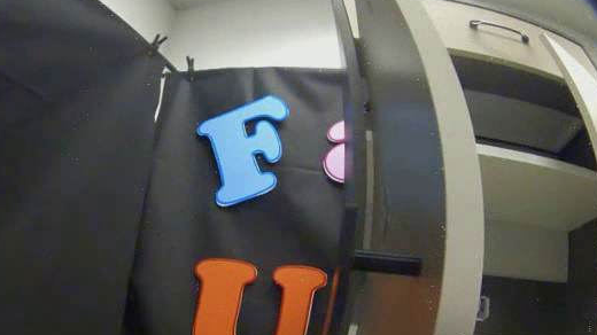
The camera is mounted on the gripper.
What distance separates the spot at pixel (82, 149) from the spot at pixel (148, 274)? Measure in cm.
39.1 cm.
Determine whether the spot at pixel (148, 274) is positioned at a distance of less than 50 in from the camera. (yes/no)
Yes.
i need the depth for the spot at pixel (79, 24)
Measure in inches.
29.4 in.
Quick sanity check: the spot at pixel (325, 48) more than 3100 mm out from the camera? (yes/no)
No.
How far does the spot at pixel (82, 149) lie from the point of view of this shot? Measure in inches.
28.2 in.
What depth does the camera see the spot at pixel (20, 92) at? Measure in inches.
22.3 in.
